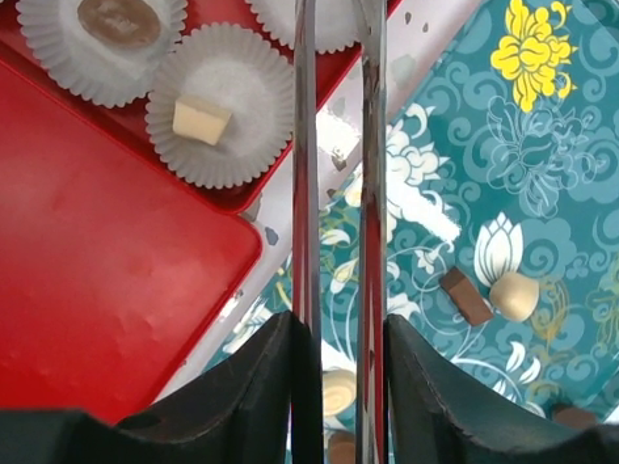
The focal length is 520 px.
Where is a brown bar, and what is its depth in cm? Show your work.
Location: (457, 285)
Endpoints: (448, 272), (483, 321)
Span in pixels = √((483 − 448)² + (321 − 272)²) = 60 px
Real span ≈ 3.8 cm
Depth = focal length × real span / span in pixels = 520 × 3.8 / 60 = 32.9 cm
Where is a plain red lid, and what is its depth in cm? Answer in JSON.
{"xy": [72, 268], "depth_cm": 28.9}
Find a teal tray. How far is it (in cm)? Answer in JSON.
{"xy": [556, 156], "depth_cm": 32.5}
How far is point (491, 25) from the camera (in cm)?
29.6
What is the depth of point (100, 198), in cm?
28.2
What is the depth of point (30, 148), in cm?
26.8
